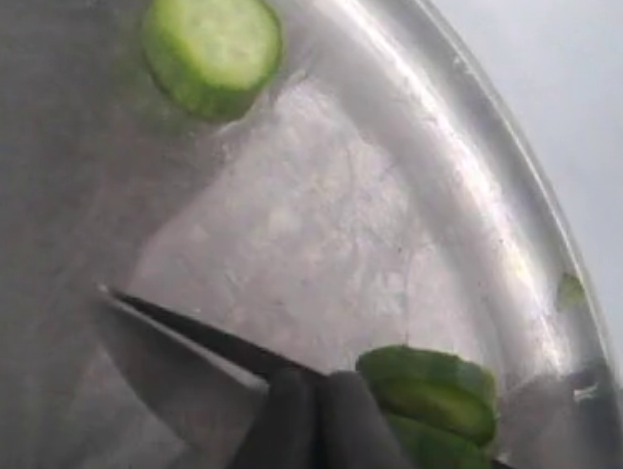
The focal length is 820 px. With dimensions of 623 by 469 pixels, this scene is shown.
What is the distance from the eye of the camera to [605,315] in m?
0.223

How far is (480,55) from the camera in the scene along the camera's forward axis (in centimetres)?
21.9

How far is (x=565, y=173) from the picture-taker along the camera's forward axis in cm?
22.7

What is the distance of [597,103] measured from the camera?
0.244 metres

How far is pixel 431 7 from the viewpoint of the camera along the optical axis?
198mm

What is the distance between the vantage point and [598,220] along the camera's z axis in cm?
23.0

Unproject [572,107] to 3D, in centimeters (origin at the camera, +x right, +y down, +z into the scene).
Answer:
(7.5, -3.7, 23.6)

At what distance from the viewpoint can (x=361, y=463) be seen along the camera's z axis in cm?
9.0

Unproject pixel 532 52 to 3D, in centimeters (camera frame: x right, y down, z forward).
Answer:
(6.3, -5.2, 23.2)

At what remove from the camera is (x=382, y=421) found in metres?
0.100

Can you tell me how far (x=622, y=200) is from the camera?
23.9 cm
